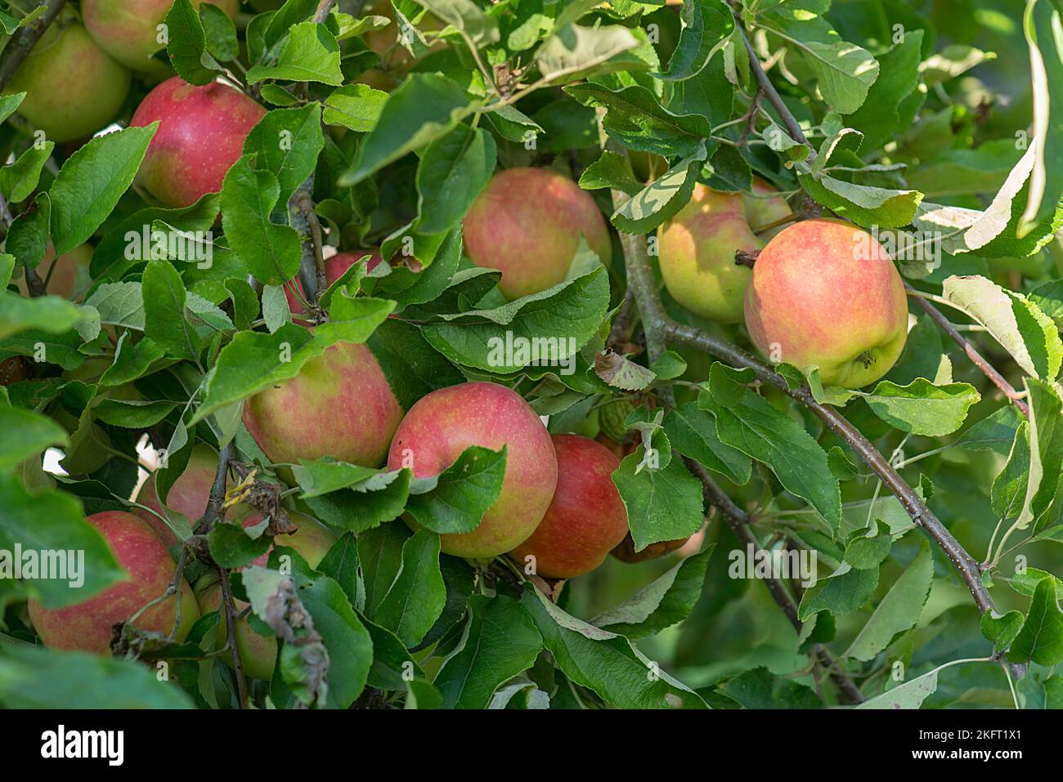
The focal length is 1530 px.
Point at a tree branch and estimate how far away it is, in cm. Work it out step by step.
Pixel: (773, 583)
Opposite edges: (686, 458), (856, 703)
Span in the image = √((856 - 686)² + (703 - 458)²) = 298 px
Real span ≈ 15.5 cm
Distance from the camera = focal length · real span / span in the image = 1530 · 15.5 / 298 = 79.6 cm
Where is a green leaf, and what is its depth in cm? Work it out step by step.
Pixel: (525, 322)
Opposite edges: (438, 350), (608, 303)
Span in the image = √((608 - 438)² + (350 - 303)²) = 176 px
Real span ≈ 7.6 cm
Distance from the camera = focal length · real span / span in the image = 1530 · 7.6 / 176 = 66.1 cm
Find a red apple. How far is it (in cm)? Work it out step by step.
Pixel: (492, 431)
Opposite edges: (435, 391), (532, 531)
Span in the image = √((532 - 435)² + (531 - 391)²) = 170 px
Real span ≈ 7.2 cm
Distance from the camera = focal length · real span / span in the image = 1530 · 7.2 / 170 = 64.8 cm
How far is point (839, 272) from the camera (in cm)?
67.7
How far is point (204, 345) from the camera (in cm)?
64.5
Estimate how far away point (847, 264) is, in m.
0.68
